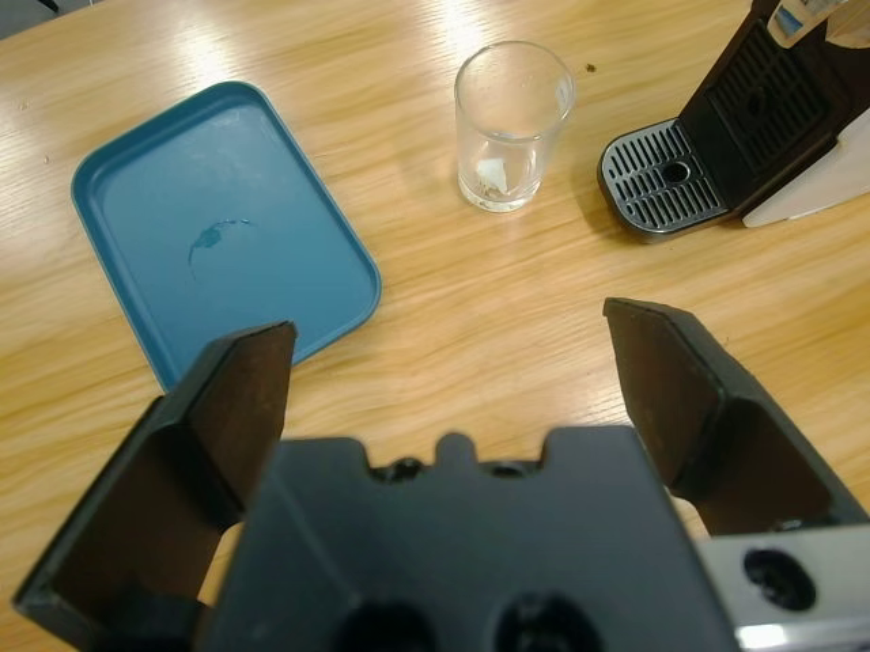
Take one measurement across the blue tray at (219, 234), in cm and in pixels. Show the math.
Actual size ≈ 17.2 cm
Opposite edges: (119, 299), (322, 185)
Size in the image = √((322 − 119)² + (299 − 185)²) = 233 px
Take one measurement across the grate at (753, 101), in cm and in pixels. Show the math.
Actual size ≈ 5.5 cm
Opposite edges: (725, 124), (800, 65)
Size in the image = √((800 − 725)² + (124 − 65)²) = 95 px
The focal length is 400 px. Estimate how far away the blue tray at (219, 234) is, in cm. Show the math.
Distance = focal length × actual size / size in the image = 400 × 17.2 / 233 = 29.5 cm
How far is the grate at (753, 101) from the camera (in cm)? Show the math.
Distance = focal length × actual size / size in the image = 400 × 5.5 / 95 = 23.2 cm
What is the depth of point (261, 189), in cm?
31.7
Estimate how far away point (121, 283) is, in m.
0.30
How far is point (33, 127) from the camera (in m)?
0.33
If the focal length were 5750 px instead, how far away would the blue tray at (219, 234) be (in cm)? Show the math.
Distance = focal length × actual size / size in the image = 5750 × 17.2 / 233 = 424.5 cm
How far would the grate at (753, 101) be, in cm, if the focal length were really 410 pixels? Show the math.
Distance = focal length × actual size / size in the image = 410 × 5.5 / 95 = 23.7 cm
